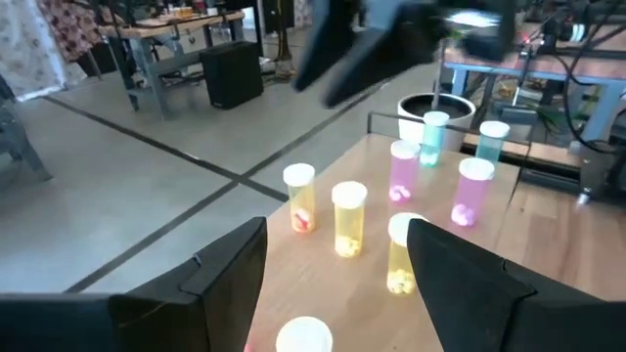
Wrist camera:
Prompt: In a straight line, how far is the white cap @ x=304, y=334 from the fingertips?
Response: ~70mm

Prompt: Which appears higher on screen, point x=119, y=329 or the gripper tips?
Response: the gripper tips

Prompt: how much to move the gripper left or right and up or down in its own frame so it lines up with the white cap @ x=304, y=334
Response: 15mm left / 65mm down

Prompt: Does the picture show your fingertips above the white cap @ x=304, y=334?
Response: yes

